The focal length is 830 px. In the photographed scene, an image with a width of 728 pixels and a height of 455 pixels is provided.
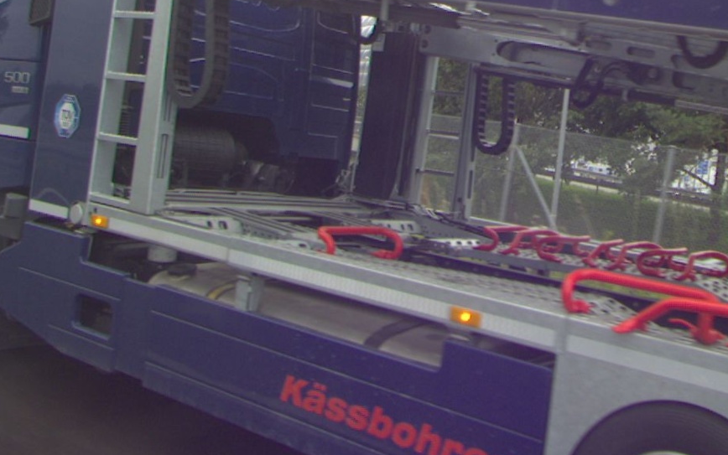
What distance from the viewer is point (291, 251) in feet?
12.9

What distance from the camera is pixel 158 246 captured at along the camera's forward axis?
12.6ft

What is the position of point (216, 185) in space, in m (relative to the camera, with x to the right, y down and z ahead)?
(-0.73, -0.22, 4.46)

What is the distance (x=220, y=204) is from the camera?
446cm

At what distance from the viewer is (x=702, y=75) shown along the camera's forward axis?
15.1 feet

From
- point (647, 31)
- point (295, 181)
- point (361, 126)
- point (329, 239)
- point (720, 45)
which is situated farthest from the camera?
point (361, 126)

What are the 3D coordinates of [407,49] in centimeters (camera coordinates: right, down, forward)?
(30, -118, 567)

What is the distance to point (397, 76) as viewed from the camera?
5.67 meters

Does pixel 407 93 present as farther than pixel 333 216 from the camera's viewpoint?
Yes

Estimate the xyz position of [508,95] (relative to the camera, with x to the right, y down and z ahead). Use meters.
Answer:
(0.99, -0.87, 5.58)

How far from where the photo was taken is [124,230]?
157 inches

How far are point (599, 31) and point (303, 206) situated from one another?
3.50 meters

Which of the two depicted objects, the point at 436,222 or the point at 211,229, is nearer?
the point at 211,229

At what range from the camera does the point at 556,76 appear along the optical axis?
204 inches

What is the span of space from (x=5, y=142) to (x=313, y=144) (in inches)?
68.0

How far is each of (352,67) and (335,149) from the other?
530mm

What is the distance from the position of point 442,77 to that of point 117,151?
2.34 metres

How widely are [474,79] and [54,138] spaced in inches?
101

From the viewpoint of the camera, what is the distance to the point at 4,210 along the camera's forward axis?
4.86 m

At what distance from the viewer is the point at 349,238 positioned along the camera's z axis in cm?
438

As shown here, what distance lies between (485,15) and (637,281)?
1.93 meters

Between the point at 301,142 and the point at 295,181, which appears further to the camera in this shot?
the point at 301,142

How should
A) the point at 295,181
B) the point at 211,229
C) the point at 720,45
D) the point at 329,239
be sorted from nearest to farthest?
the point at 720,45, the point at 211,229, the point at 329,239, the point at 295,181
